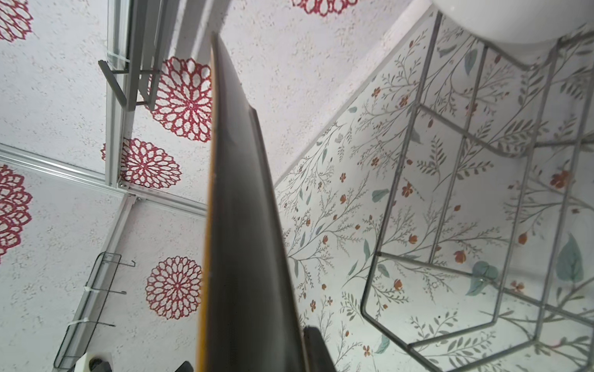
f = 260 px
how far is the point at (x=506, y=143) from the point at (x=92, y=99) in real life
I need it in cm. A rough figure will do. 73 centimetres
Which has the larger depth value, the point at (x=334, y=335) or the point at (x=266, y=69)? the point at (x=266, y=69)
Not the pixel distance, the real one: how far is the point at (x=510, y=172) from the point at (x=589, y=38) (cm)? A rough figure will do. 11 centimetres
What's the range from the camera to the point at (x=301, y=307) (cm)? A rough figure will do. 46 centimetres
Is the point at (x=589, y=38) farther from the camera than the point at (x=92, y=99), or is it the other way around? the point at (x=92, y=99)
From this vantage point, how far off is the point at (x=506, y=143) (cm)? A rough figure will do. 26 centimetres
